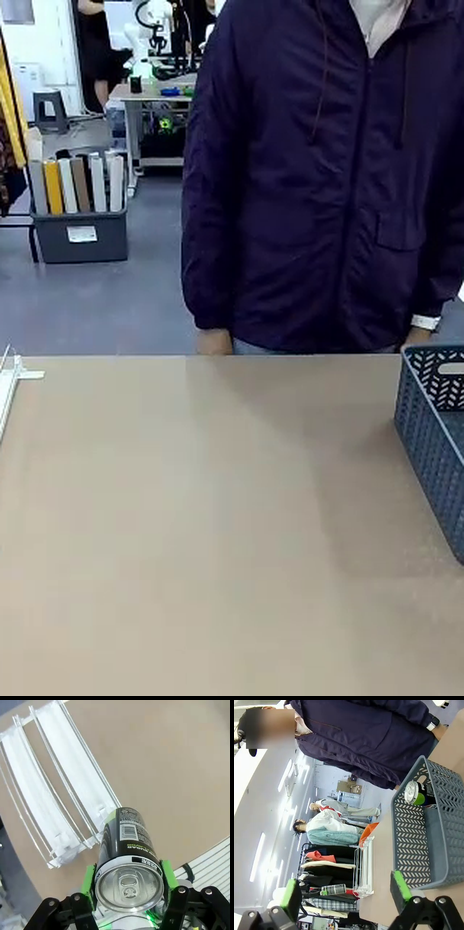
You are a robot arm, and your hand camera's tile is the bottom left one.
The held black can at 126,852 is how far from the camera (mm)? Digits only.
128
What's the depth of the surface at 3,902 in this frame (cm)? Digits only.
127.3
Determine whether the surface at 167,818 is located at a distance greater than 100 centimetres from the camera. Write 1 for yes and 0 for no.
0
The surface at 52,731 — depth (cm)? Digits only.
38.6
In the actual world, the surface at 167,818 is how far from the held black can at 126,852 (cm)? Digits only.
32.1
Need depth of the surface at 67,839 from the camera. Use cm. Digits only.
39.7
